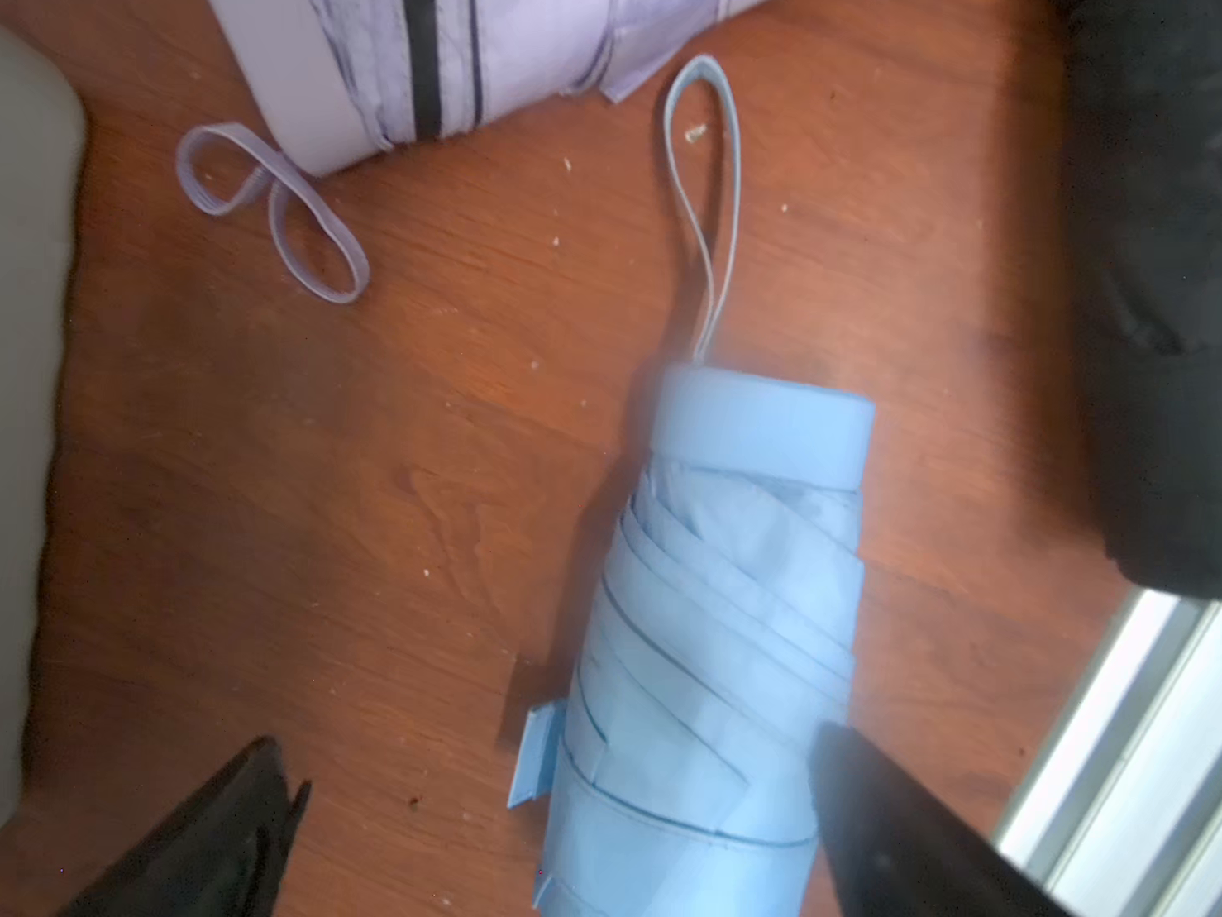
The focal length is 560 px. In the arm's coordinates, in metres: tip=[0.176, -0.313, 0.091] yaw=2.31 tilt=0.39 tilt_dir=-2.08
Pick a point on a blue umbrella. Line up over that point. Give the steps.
Blue umbrella: pixel (723, 612)
Going straight down, the gripper lands at: (588, 613)
Offset right in the picture ≈ 0.033 m
Offset up in the picture ≈ 0.008 m
Picture right, in the arm's axes = (cos(yaw), sin(yaw)) = (cos(2.31), sin(2.31)) = (-0.674, 0.739)
Picture up, in the arm's axes = (-sin(yaw), cos(yaw)) = (-0.739, -0.674)
Move = offset right · picture right + offset up · picture up = 0.033 · (-0.674, 0.739) + 0.008 · (-0.739, -0.674) = (-0.028, 0.019) m
New position = tip + move = (0.176, -0.313) + (-0.028, 0.019) = (0.148, -0.294) m
Distance to move = √((-0.028)² + 0.019²) = 0.034 m
Lined up before moving (within 0.02 m)? 0.034 ≥ 0.02, so no
